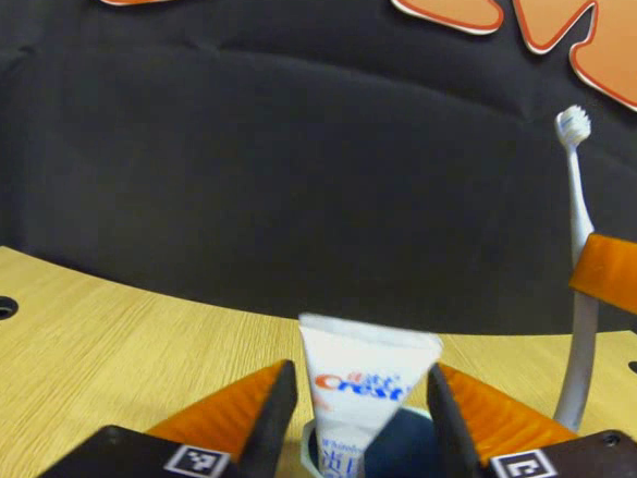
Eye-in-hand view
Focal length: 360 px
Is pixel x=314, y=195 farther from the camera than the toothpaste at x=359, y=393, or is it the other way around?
pixel x=314, y=195
